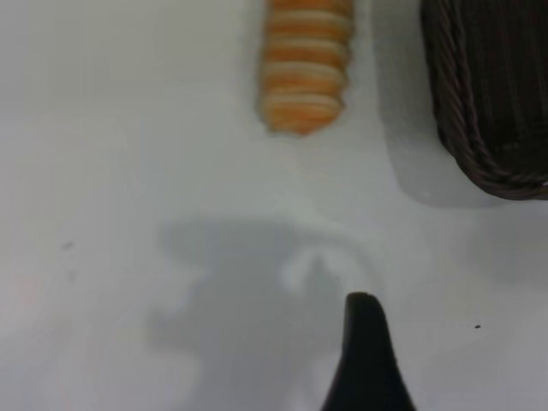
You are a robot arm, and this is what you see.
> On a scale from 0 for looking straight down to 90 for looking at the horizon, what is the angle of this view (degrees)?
6
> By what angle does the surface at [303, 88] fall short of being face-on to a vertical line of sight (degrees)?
10
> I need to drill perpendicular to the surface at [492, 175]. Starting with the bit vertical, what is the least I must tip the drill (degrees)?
13
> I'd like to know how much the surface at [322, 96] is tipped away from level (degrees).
19
